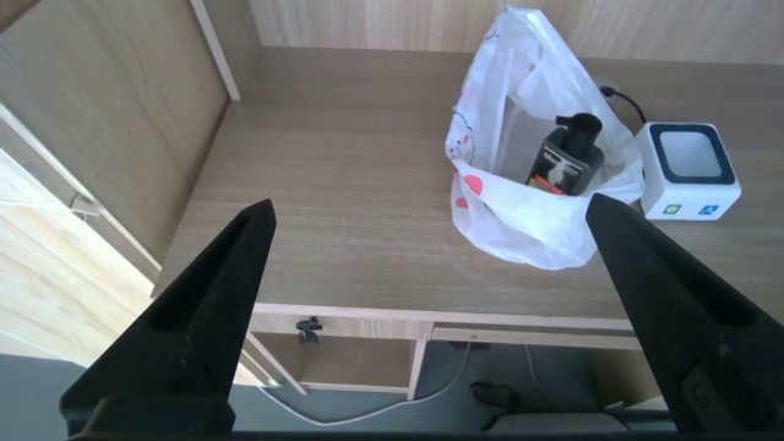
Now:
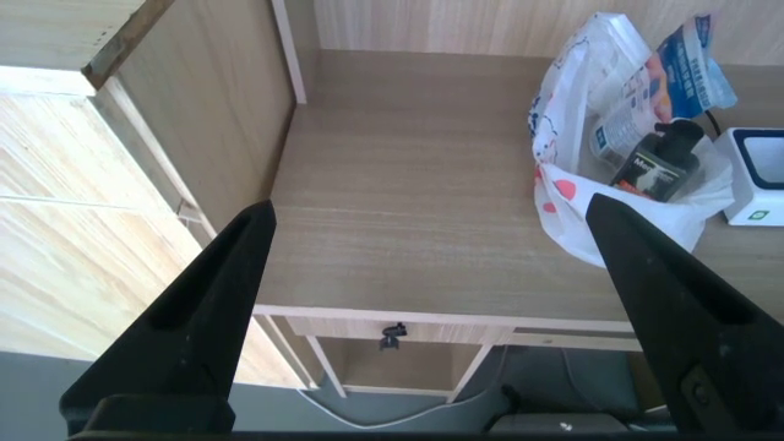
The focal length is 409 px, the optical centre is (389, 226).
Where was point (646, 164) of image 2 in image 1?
[553, 158]
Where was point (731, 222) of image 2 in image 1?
[647, 216]
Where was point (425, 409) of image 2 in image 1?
[386, 406]
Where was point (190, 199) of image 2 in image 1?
[85, 192]
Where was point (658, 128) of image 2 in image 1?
[559, 121]
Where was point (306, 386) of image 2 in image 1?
[265, 383]
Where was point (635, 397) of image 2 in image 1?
[594, 393]
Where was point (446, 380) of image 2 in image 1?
[404, 377]
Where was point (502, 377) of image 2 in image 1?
[465, 374]
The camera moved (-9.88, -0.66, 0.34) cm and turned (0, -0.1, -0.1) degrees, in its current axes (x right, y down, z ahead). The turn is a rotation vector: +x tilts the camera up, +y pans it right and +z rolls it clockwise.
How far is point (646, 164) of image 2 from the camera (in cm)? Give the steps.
Match in image 1: (553, 158)
Lens distortion: small
Without the rotation = (553, 158) rotated by (0, 0.1, 0.1) degrees = (554, 158)
Shift in x = 554 − 646 = -92 px
Pixels from centre = 554 − 389 = 165 px
Depth = (focal length × move right − pixels from centre × move ahead) / shift = (409 × (-9.88) − 165 × 0.34) / (-92) = (-4040.92 − 56.1) / (-92) = -4097.02 / (-92) = 44.5 cm
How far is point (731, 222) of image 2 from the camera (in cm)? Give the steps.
Match in image 1: (647, 216)
Lens distortion: small
Without the rotation = (647, 216) rotated by (0, 0.1, 0.1) degrees = (648, 216)
Shift in x = 648 − 731 = -83 px
Pixels from centre = 648 − 389 = 259 px
Depth = (focal length × move right − pixels from centre × move ahead) / shift = (409 × (-9.88) − 259 × 0.34) / (-83) = (-4040.92 − 88.06) / (-83) = -4128.98 / (-83) = 49.7 cm
